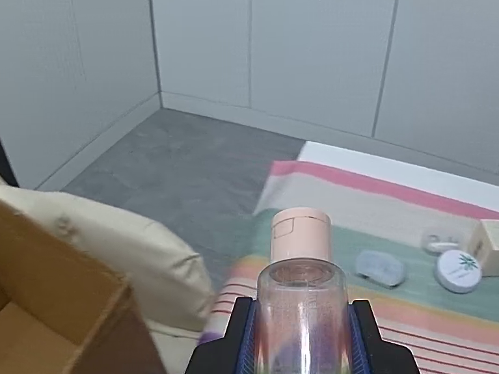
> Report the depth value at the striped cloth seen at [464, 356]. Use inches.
14.5in
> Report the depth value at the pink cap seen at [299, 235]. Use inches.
4.9in
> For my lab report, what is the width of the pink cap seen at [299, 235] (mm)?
19mm
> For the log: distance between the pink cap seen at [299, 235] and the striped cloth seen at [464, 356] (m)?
0.331m
